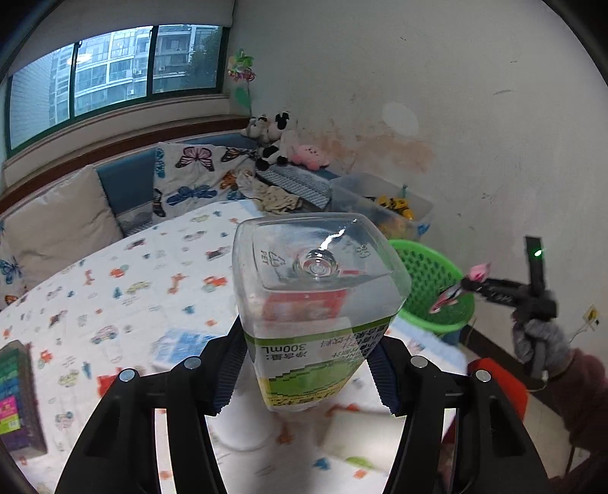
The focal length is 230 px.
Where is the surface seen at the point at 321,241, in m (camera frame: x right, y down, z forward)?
(0.006, -0.006, 0.082)

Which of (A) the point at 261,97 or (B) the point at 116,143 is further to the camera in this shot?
(A) the point at 261,97

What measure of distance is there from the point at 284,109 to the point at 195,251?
1.302 m

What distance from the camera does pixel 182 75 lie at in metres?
1.304

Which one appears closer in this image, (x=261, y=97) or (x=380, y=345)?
(x=380, y=345)

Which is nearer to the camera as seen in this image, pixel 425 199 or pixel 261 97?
pixel 425 199

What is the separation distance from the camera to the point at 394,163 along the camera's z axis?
101.4 cm

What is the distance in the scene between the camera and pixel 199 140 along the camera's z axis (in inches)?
45.12

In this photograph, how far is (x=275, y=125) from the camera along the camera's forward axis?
3.995ft

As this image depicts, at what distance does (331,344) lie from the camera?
7.7cm

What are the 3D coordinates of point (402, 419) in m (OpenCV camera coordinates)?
(0.127, 0.206, 0.228)

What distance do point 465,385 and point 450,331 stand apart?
35.2 centimetres

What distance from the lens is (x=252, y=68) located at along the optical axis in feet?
3.586

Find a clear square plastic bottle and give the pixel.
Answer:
(315,289)

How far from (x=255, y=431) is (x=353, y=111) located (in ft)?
4.273

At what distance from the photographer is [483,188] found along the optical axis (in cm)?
74.9

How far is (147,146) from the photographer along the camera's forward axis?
1.061 metres

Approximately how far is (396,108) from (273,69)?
93.1 centimetres
